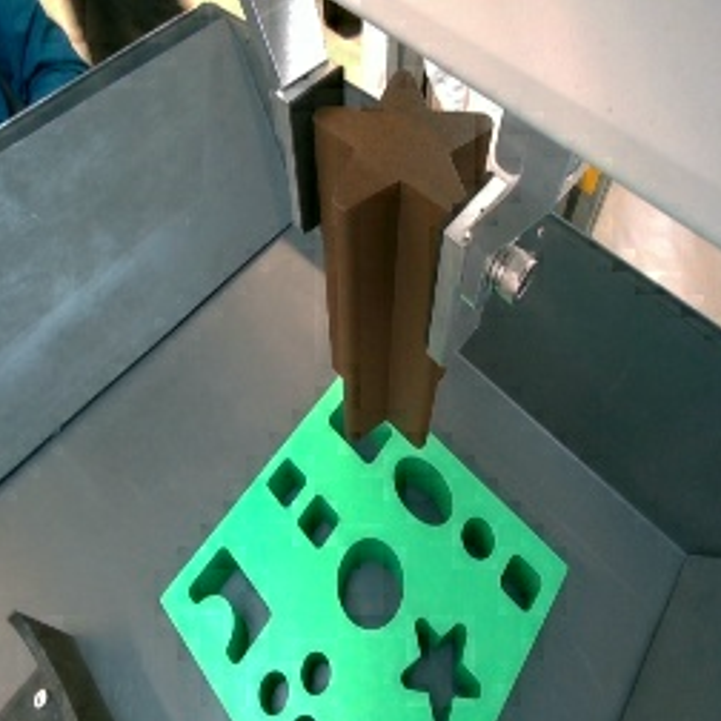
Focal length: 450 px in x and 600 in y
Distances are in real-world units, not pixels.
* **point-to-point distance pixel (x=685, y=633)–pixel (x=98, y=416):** 22.4 inches
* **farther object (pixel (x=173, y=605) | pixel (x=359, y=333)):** Pixel (x=173, y=605)
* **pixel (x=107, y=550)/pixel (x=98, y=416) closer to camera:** Pixel (x=107, y=550)
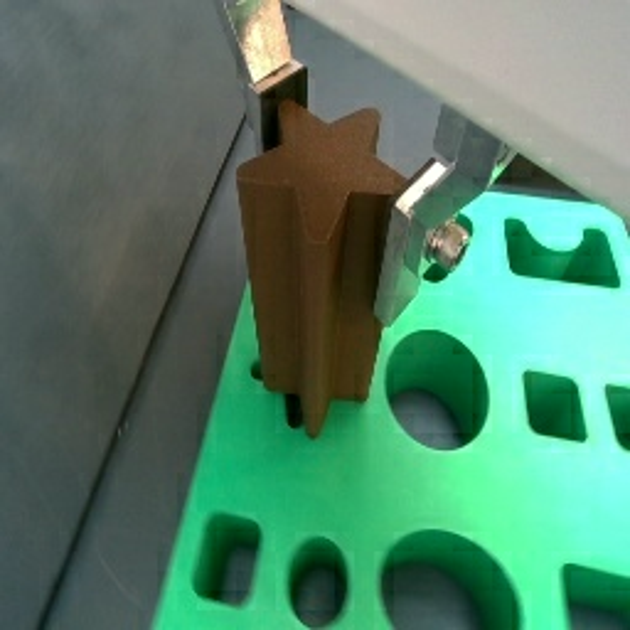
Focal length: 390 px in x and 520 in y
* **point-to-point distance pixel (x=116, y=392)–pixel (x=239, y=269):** 4.4 inches
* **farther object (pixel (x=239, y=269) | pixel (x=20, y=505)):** Pixel (x=239, y=269)
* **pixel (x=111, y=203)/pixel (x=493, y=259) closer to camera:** Pixel (x=493, y=259)
